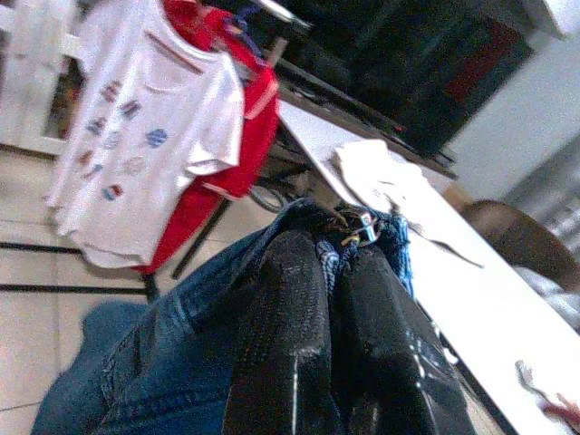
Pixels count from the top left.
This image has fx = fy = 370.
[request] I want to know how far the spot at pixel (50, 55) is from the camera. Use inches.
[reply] 38.2 inches
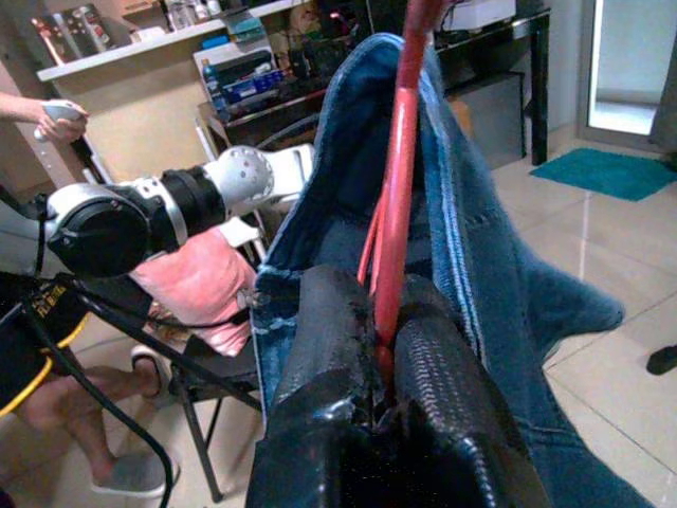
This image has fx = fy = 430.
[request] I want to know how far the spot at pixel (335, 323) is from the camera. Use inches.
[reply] 2.7 inches
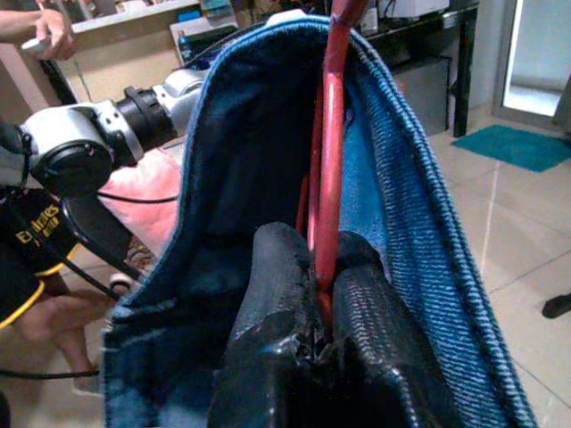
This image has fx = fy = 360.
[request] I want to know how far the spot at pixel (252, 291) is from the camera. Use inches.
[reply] 2.7 inches
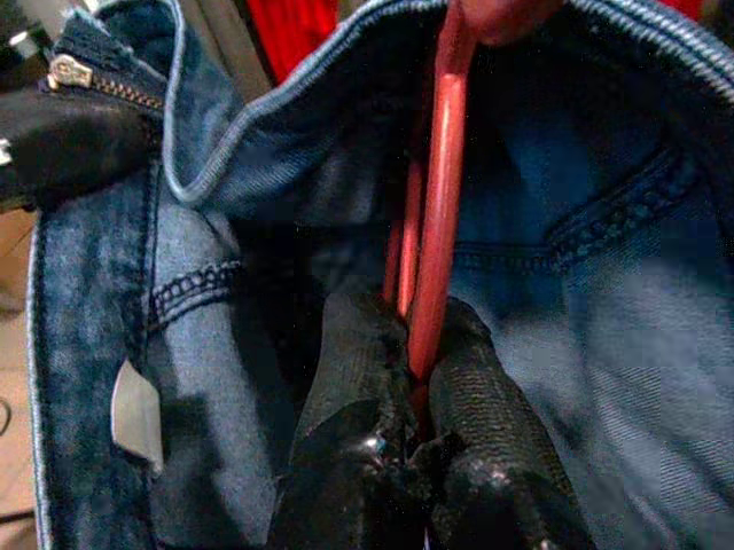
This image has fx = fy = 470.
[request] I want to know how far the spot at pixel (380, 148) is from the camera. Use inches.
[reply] 4.3 inches
